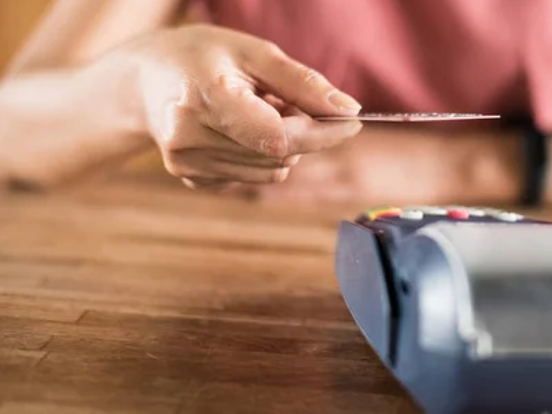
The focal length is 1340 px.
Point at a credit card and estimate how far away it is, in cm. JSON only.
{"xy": [409, 117], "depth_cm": 56.7}
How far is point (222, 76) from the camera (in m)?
0.604
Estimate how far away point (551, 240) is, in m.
0.512
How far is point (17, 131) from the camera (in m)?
0.838
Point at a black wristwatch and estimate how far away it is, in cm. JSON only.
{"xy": [534, 166], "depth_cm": 88.3}
